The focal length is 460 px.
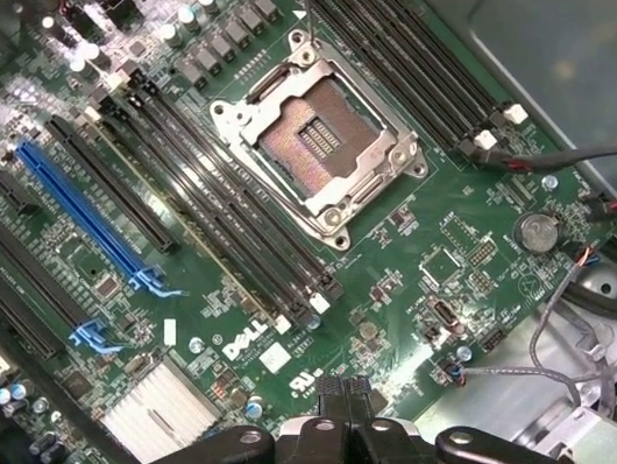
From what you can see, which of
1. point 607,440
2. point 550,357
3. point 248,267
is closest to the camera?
point 607,440

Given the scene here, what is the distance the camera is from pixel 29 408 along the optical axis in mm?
239

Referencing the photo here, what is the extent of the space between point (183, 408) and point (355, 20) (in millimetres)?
219

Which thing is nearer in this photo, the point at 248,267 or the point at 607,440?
the point at 607,440

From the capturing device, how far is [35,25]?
248 millimetres

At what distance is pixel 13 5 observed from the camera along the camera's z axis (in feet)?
0.788

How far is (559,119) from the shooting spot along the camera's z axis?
232 millimetres

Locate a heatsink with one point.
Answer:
[160,408]

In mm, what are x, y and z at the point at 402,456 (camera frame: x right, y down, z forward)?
(19, 45, 90)

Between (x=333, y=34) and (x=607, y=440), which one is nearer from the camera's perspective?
(x=607, y=440)

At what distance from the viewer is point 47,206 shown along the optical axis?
24.4cm

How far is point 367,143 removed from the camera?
241 mm

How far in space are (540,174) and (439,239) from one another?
0.214 ft

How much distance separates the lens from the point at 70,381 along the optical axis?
0.787ft

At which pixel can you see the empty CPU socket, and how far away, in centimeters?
[317,142], 24.3 centimeters

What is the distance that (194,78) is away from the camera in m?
0.239

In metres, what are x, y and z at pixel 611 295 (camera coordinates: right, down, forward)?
(0.172, 0.036, 0.253)

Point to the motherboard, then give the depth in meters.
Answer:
(410,240), 0.242 meters

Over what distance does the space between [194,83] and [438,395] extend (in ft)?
0.679

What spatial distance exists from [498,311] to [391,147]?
10.4cm
